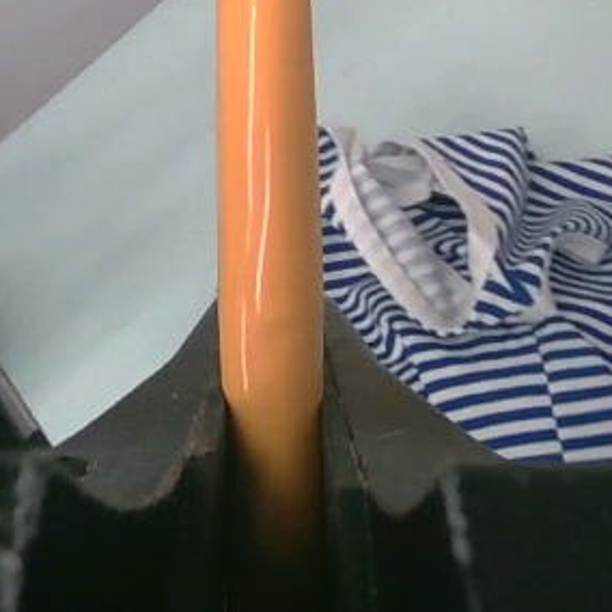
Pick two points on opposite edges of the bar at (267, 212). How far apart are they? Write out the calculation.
True size ≈ 1.2 cm
Edges: (217, 213), (319, 212)
Size in the image = √((319 − 217)² + (213 − 212)²) = 102 px
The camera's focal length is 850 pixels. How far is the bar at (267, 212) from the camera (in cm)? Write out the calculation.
Depth = focal length × true size ÷ size in the image = 850 × 1.2 ÷ 102 = 10.0 cm
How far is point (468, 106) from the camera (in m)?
0.54
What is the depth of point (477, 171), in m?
0.43
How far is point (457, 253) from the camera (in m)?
0.41
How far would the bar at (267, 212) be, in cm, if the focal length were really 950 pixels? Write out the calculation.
Depth = focal length × true size ÷ size in the image = 950 × 1.2 ÷ 102 = 11.2 cm
